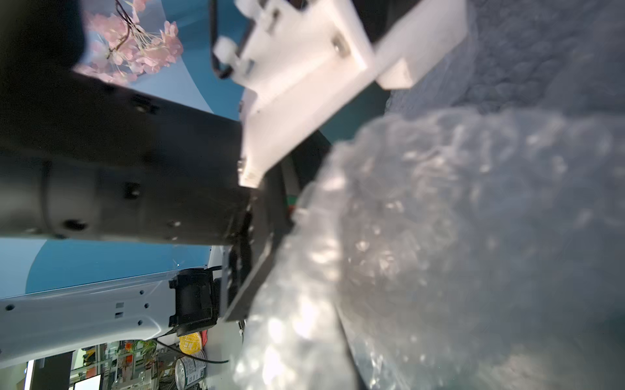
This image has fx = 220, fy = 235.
Input: From the camera, how far is the surface at (149, 31)? Measure in inches. Just the number.
Output: 15.7
Input: What's the camera's distance to the surface at (123, 76)? Measure in inches. Just the number.
Output: 17.1
Input: Camera-wise, the surface at (194, 308) or the surface at (179, 70), which is closer?
Output: surface at (194, 308)
Input: Checking: how far is the surface at (300, 57) from my camera right now? Measure in inches. Just the number.
Output: 2.4
Input: the depth at the surface at (144, 117)? Measure in inches. Just the number.
Output: 2.9
Input: Along the viewing direction, how far away is the surface at (291, 128)? Measure in inches. Just the number.
Output: 2.4
